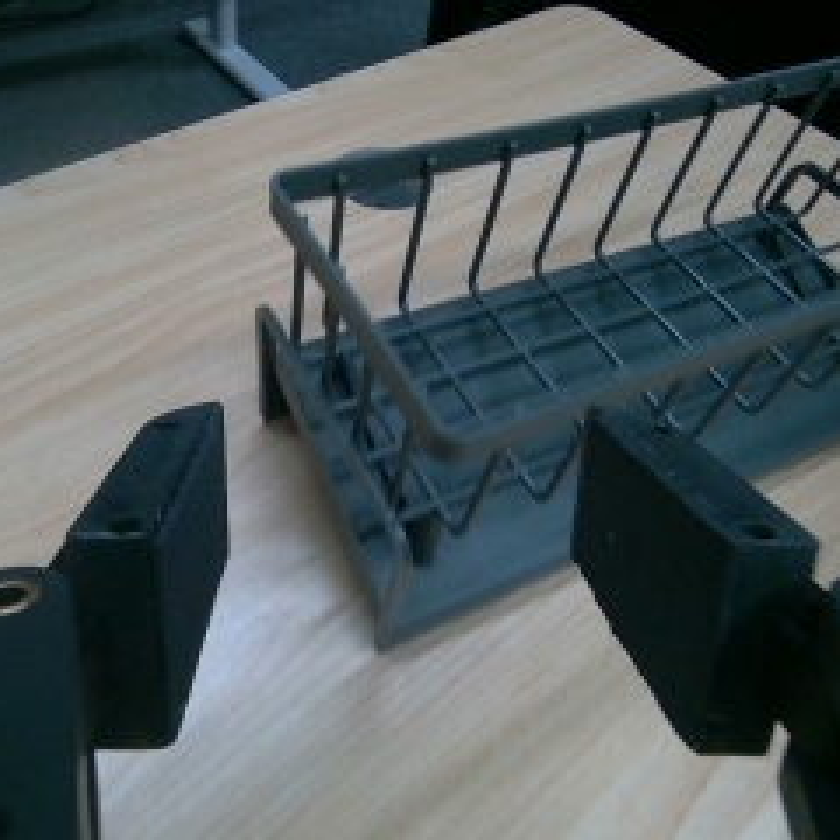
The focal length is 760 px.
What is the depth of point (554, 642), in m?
0.231
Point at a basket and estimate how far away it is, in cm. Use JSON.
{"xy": [712, 257], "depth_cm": 31.1}
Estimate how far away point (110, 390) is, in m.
0.276
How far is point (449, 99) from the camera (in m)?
0.418
